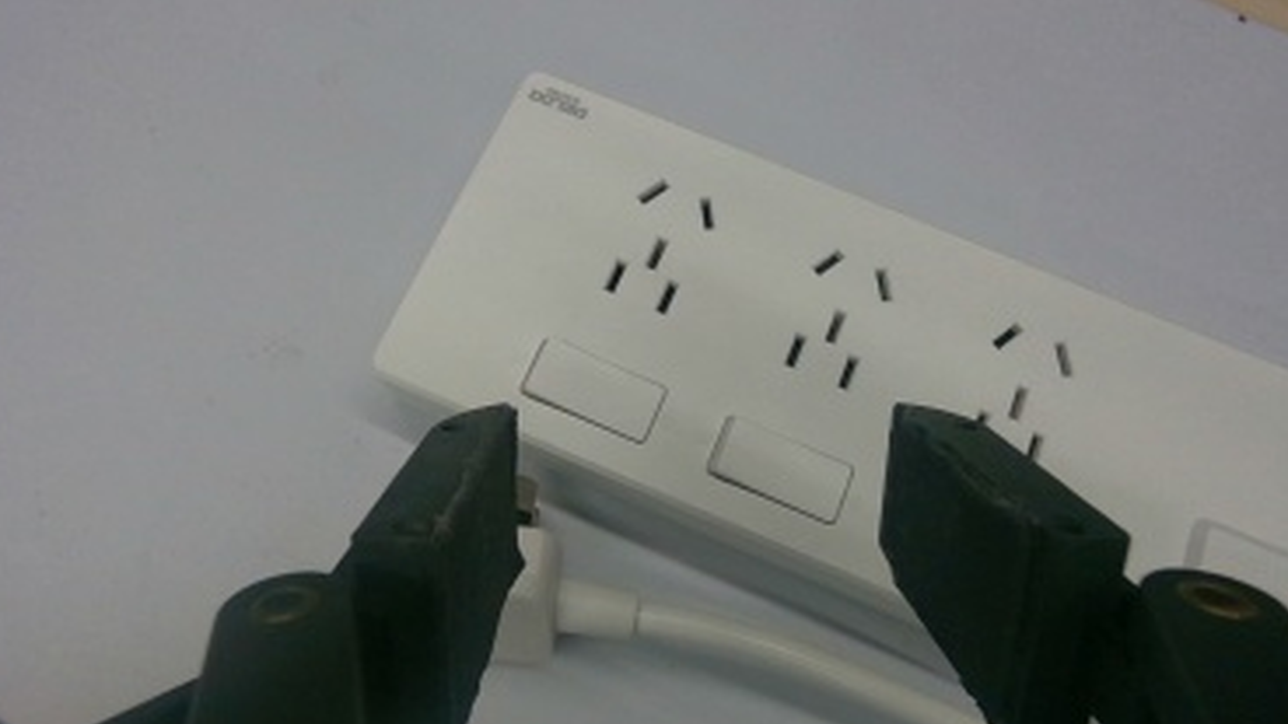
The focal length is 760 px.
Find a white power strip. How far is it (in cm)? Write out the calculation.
Location: (873, 348)
Endpoints: (815, 582), (953, 237)
Size in the image = sqrt((953 - 815)**2 + (582 - 237)**2) = 372 px
Physical size ~ 8.7 cm
Distance from the camera = focal length * physical size / size in the image = 760 * 8.7 / 372 = 17.8 cm
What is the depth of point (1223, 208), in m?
0.212
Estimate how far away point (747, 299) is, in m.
0.174
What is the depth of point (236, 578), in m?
0.179
